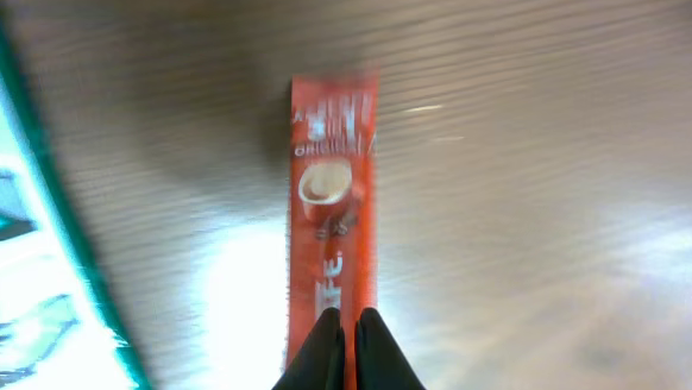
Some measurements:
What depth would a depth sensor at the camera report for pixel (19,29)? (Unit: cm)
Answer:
Depth: 12.4 centimetres.
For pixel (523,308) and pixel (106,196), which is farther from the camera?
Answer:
Pixel (523,308) sits farther back.
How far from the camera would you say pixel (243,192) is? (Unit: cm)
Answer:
Estimated at 15.6 centimetres.
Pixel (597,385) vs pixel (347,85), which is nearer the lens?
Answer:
Pixel (347,85) sits closer.
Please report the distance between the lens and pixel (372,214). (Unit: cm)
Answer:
Somewhere near 17.3 centimetres.
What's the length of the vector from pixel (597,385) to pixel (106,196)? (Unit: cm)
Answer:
~29.6 centimetres
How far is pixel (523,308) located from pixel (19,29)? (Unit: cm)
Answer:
Close to 25.2 centimetres.
